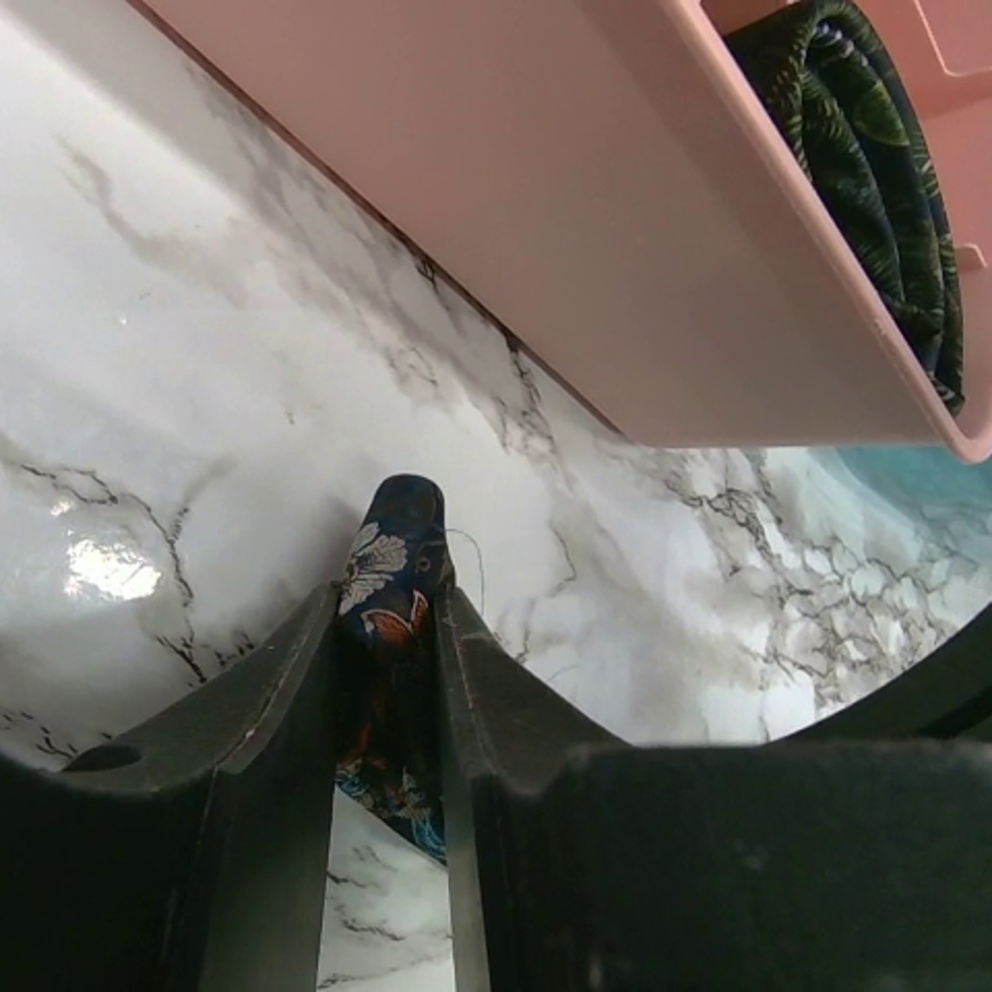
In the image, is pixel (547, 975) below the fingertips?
Yes.

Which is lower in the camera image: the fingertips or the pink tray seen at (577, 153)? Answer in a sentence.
The fingertips are lower in the camera image.

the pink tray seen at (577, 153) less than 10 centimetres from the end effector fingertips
Yes

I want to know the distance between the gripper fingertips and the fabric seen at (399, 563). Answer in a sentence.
From the fingertips, the distance to the fabric seen at (399, 563) comes to 2.0 centimetres.

